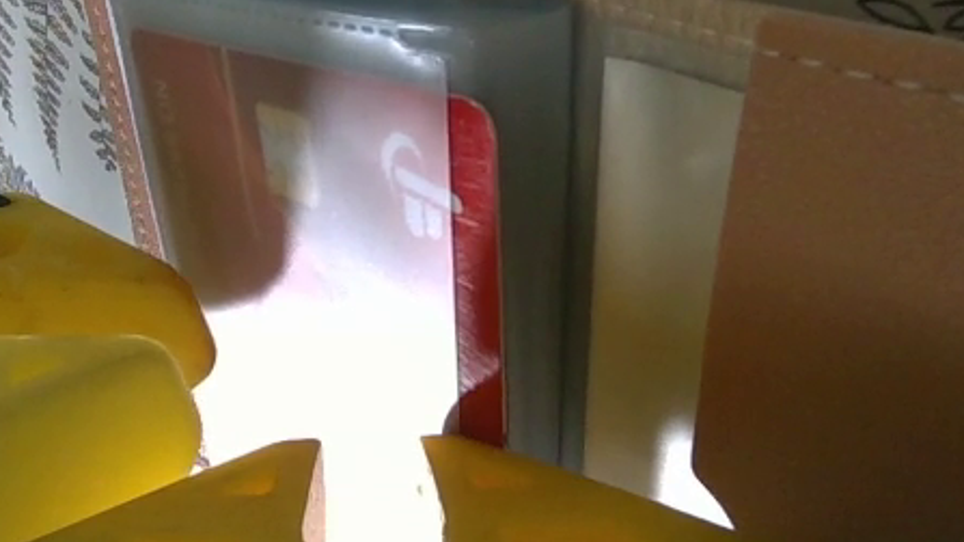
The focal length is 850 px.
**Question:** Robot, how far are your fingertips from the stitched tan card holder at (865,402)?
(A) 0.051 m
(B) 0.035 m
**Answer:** (A) 0.051 m

